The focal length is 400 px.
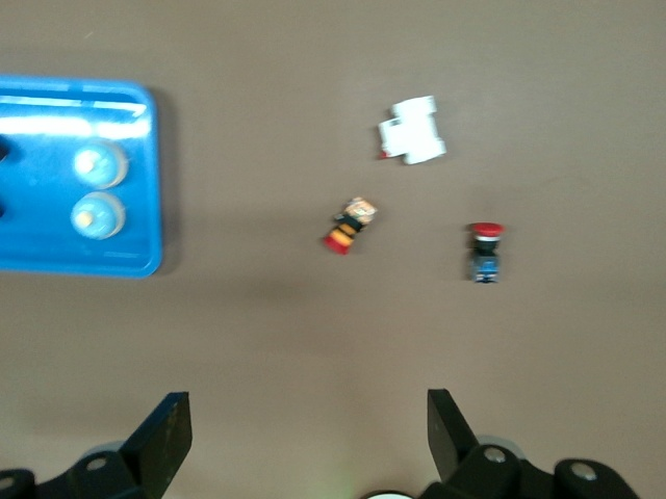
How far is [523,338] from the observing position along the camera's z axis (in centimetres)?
59.1

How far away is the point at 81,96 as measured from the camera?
1.748 feet

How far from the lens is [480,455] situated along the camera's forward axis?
10.4cm

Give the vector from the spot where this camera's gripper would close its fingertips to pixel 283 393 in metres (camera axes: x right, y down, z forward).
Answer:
(-0.071, 0.165, 0.471)

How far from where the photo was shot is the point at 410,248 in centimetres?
56.9

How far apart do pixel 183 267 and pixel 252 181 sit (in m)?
0.167

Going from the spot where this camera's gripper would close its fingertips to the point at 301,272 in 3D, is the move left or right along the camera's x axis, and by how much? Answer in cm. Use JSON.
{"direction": "left", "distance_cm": 3.9}

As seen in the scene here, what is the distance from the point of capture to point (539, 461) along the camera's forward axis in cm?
63.7

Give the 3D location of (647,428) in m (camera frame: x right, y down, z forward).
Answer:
(0.480, 0.273, 0.613)

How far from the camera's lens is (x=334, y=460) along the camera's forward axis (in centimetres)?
65.8

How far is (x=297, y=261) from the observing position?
22.95 inches

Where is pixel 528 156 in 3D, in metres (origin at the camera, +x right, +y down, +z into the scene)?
(0.256, -0.126, 0.532)

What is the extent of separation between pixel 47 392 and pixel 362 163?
633mm

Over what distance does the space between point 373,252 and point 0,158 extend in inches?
21.41

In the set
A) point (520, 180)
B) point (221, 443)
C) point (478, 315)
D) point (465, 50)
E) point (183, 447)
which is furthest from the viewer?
point (221, 443)

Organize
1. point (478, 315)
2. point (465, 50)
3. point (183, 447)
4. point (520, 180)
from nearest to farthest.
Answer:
1. point (183, 447)
2. point (465, 50)
3. point (520, 180)
4. point (478, 315)

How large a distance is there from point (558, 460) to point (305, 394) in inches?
16.38

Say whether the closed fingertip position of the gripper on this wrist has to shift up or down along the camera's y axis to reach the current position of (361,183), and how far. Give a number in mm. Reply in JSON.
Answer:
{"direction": "up", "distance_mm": 152}

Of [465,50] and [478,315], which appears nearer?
[465,50]

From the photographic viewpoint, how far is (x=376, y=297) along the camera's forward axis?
1.932 ft

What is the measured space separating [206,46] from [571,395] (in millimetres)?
725

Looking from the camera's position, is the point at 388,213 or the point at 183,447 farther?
the point at 388,213

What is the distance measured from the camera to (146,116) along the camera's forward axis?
0.517 meters

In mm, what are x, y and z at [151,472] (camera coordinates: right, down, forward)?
(-54, 65, 117)

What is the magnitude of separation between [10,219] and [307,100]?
473 millimetres

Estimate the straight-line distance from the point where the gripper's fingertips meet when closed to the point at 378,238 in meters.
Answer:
0.418

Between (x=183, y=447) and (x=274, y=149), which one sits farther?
(x=274, y=149)
